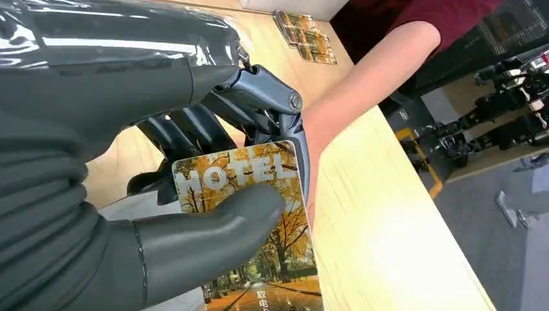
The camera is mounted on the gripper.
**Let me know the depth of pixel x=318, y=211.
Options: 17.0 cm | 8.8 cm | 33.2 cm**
33.2 cm

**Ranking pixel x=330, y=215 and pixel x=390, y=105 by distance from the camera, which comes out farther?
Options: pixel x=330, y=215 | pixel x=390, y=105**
pixel x=390, y=105

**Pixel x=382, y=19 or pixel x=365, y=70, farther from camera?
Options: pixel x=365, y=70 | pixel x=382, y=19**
pixel x=382, y=19

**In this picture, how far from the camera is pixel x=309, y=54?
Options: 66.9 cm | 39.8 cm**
39.8 cm

